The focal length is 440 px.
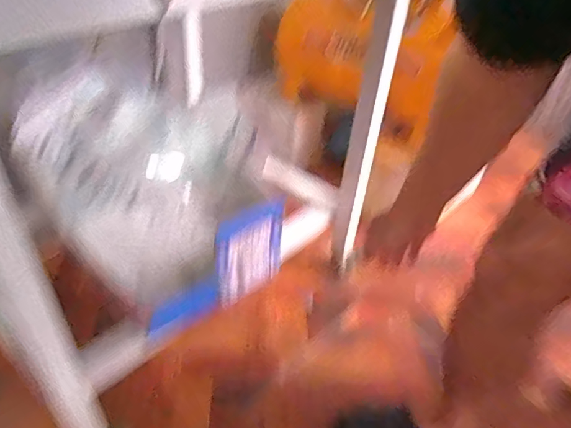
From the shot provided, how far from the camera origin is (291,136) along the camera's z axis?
1432 millimetres

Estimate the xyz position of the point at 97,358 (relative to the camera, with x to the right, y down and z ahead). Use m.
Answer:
(-0.299, 0.229, 0.661)

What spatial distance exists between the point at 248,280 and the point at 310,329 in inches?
11.32

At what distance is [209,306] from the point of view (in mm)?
750

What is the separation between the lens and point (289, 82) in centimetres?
139.6

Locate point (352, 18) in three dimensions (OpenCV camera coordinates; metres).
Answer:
(0.178, -0.532, 1.285)

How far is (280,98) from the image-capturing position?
4.569 ft

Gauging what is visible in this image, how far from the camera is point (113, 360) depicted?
0.67 m

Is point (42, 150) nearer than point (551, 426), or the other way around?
point (551, 426)

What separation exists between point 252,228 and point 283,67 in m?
0.78

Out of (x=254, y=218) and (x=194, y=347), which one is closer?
(x=254, y=218)

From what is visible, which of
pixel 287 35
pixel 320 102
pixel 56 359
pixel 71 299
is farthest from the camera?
pixel 320 102

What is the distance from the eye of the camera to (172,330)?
716 millimetres

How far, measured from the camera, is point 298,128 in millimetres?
1439

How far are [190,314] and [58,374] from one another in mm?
254

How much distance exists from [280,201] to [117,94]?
53.1 cm

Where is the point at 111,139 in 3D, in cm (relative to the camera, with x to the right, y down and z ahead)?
(-42.0, -17.8, 104.5)

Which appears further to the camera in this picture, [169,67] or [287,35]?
[287,35]

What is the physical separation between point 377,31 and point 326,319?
1.996 ft

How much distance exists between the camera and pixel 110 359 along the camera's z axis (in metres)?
0.67

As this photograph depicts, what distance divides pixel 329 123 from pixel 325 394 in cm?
89.6

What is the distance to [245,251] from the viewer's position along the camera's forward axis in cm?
76.3

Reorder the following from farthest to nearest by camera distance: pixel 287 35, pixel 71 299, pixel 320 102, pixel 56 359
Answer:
1. pixel 320 102
2. pixel 287 35
3. pixel 71 299
4. pixel 56 359
